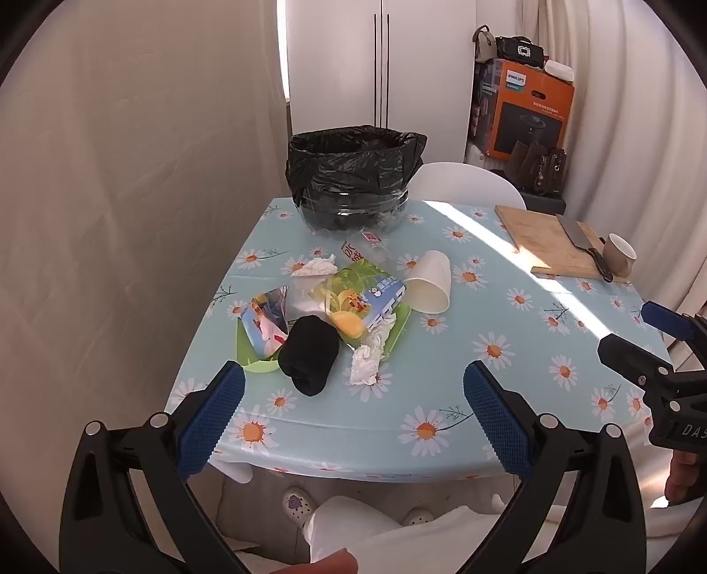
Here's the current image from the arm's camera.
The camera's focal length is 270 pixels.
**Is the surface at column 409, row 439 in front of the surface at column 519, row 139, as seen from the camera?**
yes

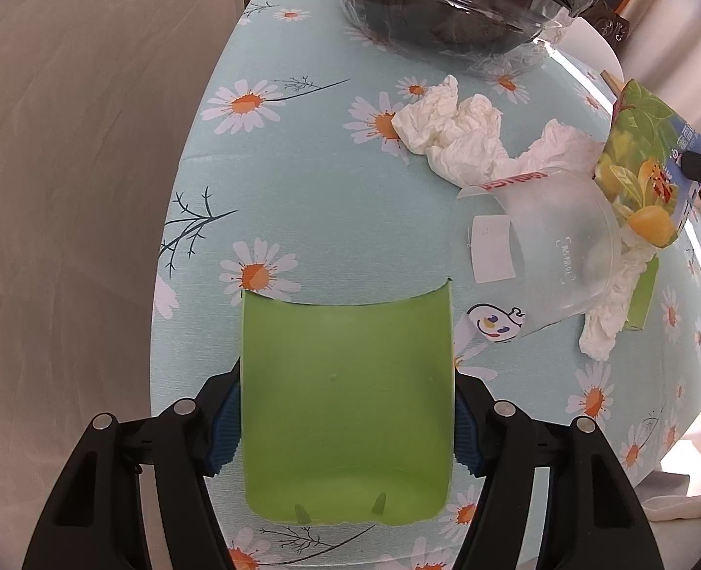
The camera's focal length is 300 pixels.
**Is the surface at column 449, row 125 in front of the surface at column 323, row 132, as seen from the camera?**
yes

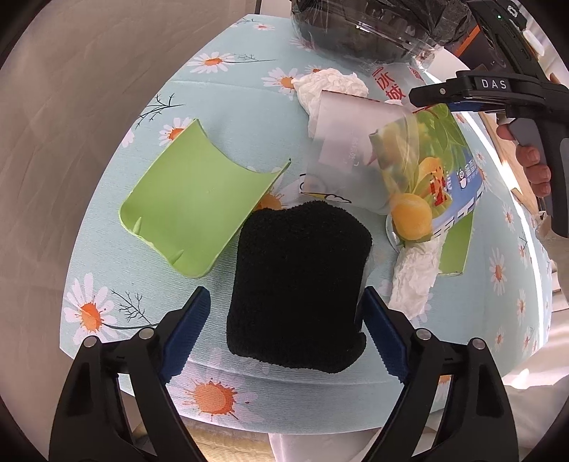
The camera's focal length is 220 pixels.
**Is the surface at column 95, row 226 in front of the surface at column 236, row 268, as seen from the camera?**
no

